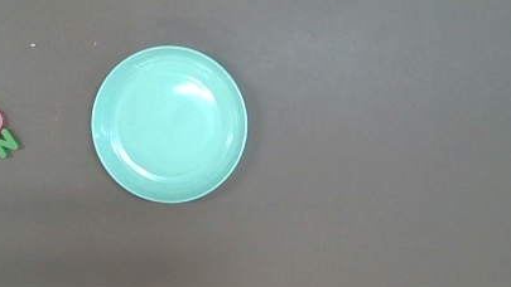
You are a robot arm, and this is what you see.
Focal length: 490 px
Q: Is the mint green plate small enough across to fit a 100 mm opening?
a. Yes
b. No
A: b. No
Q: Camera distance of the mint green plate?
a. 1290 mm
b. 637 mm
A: b. 637 mm
